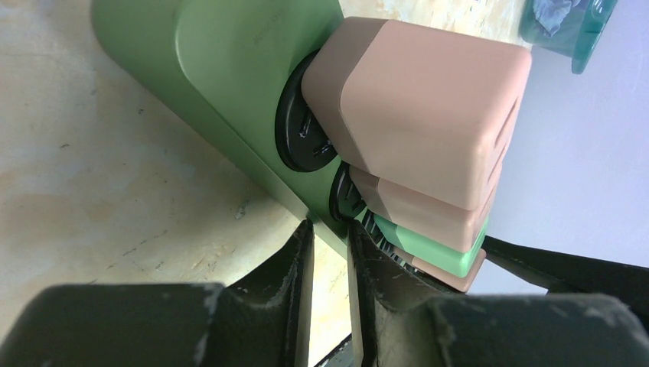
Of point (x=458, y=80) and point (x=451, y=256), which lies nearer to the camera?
The nearer to the camera, of point (x=458, y=80) and point (x=451, y=256), is point (x=458, y=80).
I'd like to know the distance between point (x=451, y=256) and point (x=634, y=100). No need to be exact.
The actual distance between point (x=451, y=256) and point (x=634, y=100) is close to 653 mm.
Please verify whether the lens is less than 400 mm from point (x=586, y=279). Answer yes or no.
yes
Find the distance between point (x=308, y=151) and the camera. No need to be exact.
The camera is separated from point (x=308, y=151) by 98 mm.
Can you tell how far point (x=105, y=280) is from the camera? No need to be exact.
From where the picture was taken, point (x=105, y=280) is about 95 mm away.
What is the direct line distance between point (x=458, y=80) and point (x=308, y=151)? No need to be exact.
The estimated distance from point (x=308, y=151) to point (x=458, y=80) is 46 mm.
